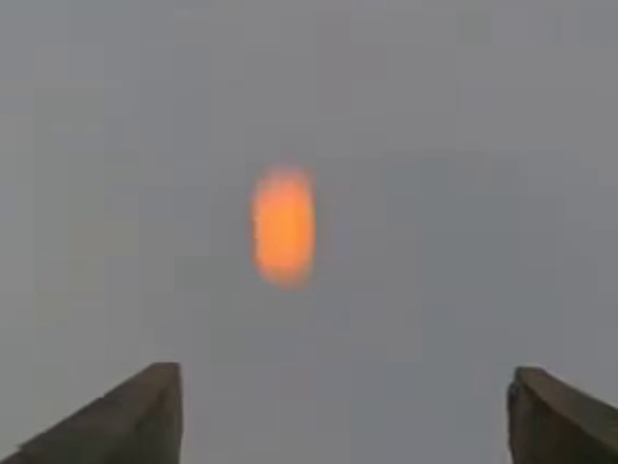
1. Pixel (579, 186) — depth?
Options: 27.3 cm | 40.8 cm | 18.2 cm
18.2 cm
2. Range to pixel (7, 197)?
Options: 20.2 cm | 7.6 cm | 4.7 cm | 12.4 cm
20.2 cm
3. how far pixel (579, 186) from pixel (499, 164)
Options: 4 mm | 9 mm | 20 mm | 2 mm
20 mm
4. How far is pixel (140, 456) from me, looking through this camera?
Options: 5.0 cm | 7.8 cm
7.8 cm
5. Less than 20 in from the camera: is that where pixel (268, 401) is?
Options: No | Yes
Yes
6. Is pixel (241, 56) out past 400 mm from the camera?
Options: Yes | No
No
